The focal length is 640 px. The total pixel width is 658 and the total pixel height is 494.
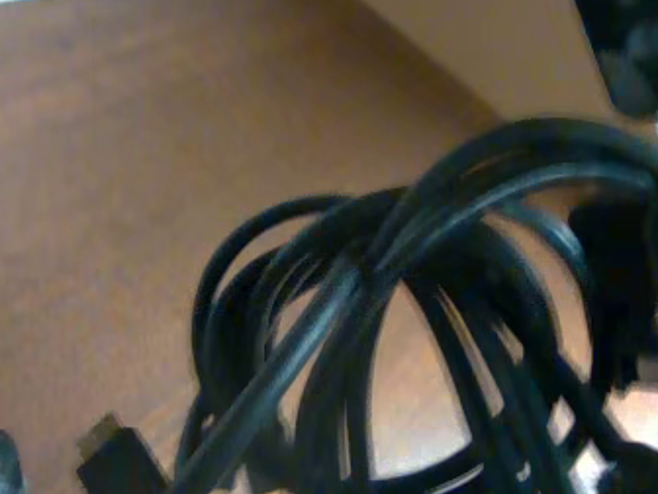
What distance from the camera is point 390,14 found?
896 millimetres

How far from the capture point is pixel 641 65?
0.472 feet

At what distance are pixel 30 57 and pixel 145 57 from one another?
10.6 centimetres

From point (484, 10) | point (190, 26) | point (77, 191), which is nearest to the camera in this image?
point (77, 191)

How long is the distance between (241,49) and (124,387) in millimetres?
420

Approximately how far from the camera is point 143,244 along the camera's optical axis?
18.80 inches

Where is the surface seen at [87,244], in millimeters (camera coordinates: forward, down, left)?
(456, -2, 174)

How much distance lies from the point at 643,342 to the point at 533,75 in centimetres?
70.9

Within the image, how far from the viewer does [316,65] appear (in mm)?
738

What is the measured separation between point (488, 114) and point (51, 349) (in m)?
0.639

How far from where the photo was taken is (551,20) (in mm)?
782

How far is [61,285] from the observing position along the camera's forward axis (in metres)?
0.428

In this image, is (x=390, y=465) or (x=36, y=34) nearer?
(x=390, y=465)

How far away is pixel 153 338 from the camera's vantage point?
1.423ft

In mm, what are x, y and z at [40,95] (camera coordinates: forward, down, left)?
(525, -126, 240)

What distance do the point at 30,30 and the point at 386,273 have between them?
0.567 metres

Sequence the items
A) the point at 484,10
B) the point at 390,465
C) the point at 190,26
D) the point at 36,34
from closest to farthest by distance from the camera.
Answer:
the point at 390,465 < the point at 36,34 < the point at 190,26 < the point at 484,10

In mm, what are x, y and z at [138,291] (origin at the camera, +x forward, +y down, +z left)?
(452, 31, 136)

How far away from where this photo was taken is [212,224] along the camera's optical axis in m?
0.520

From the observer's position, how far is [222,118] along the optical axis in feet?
1.989

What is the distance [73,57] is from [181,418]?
13.87 inches

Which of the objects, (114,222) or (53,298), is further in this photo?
(114,222)
